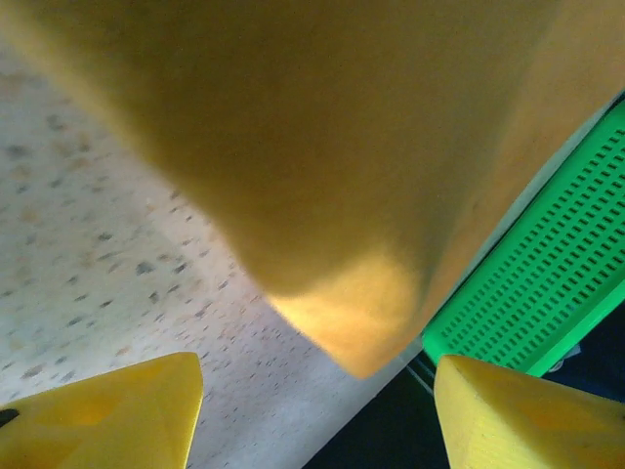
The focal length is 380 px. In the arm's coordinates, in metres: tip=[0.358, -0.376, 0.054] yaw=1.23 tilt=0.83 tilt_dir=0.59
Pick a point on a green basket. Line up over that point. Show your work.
Green basket: at (550, 280)
Where the gripper would land: (230, 270)
Offset right in the picture ≈ 0.237 m
Offset up in the picture ≈ -0.190 m
Picture right, in the arm's axes = (cos(yaw), sin(yaw)) = (cos(1.23), sin(1.23)) = (0.334, 0.942)
Picture up, in the arm's axes = (-sin(yaw), cos(yaw)) = (-0.942, 0.334)
Move = offset right · picture right + offset up · picture up = 0.237 · (0.334, 0.942) + (-0.190) · (-0.942, 0.334) = (0.258, 0.160) m
Target = tip + move = (0.358, -0.376) + (0.258, 0.160) = (0.616, -0.216) m
Length of the move = √(0.258² + 0.160²) = 0.304 m
Lined up to begin with (within 0.02 m)? 0.304 ≥ 0.02, so no
